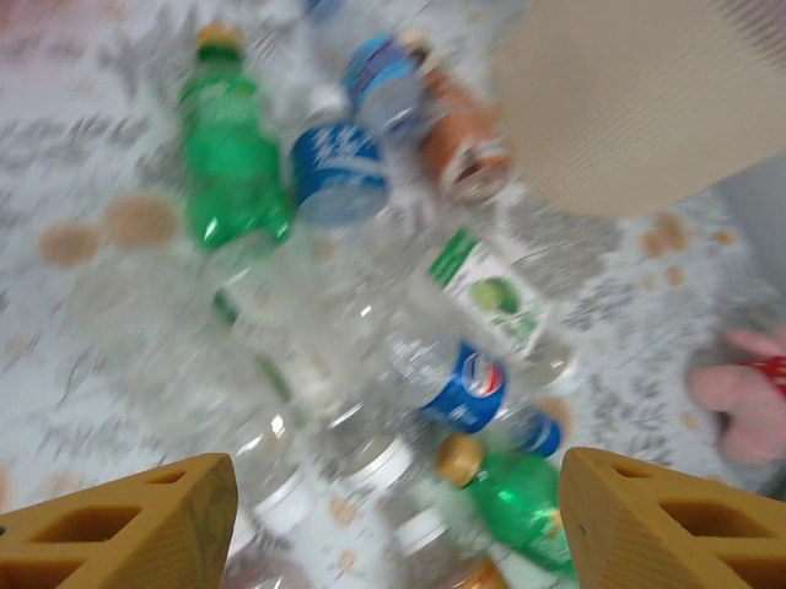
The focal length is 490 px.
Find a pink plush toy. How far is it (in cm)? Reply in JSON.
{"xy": [749, 392], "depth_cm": 40.9}
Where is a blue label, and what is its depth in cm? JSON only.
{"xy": [468, 404], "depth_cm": 29.1}
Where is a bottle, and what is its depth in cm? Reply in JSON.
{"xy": [511, 485], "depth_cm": 29.3}
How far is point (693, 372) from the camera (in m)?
0.457
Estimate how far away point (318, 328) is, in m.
0.327
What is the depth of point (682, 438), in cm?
42.6
